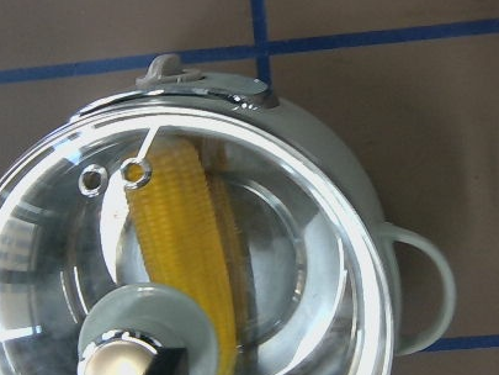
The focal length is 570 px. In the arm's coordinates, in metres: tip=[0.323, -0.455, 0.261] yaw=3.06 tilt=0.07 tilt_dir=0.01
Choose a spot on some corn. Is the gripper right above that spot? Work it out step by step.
Corn: pixel (171, 210)
Going straight down, the gripper lands at: (357, 231)
Error right in the picture ≈ -0.108 m
Error up in the picture ≈ 0.005 m
Picture right, in the arm's axes = (cos(yaw), sin(yaw)) = (cos(3.06), sin(3.06)) = (-0.997, 0.082)
Picture up, in the arm's axes = (-sin(yaw), cos(yaw)) = (-0.082, -0.997)
Move = error right · picture right + error up · picture up = -0.108 · (-0.997, 0.082) + 0.005 · (-0.082, -0.997) = (0.107, -0.014) m
Goal = tip + move = (0.323, -0.455) + (0.107, -0.014) = (0.430, -0.469) m
Distance to move = √(0.107² + (-0.014)²) = 0.108 m
Lined up (within 0.02 m)? 0.108 ≥ 0.02, so no
